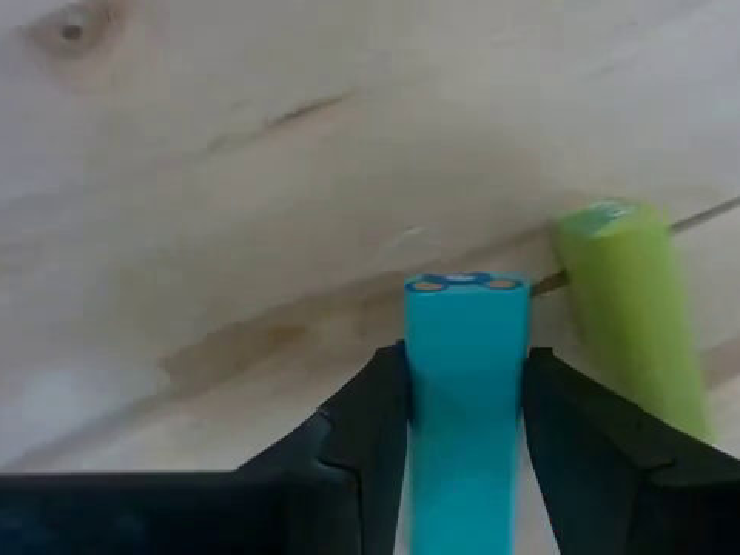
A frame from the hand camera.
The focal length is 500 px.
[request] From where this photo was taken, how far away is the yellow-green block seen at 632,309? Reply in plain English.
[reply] Looking through the camera, the yellow-green block seen at 632,309 is about 90 mm away.
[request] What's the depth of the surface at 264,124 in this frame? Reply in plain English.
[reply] The z-distance from the camera to the surface at 264,124 is 99 mm.
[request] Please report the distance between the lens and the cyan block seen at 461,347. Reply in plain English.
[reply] From the lens, the cyan block seen at 461,347 is about 93 mm away.
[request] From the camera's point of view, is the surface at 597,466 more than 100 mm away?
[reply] No
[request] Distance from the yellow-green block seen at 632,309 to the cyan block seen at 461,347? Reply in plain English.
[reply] Measured in 3D, the distance from the cyan block seen at 461,347 to the yellow-green block seen at 632,309 is 33 mm.
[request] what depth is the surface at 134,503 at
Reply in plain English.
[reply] The range from the camera to the surface at 134,503 is 37 mm.
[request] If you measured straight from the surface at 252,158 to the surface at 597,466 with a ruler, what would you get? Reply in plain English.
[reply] distance from the surface at 252,158 to the surface at 597,466 is roughly 81 mm
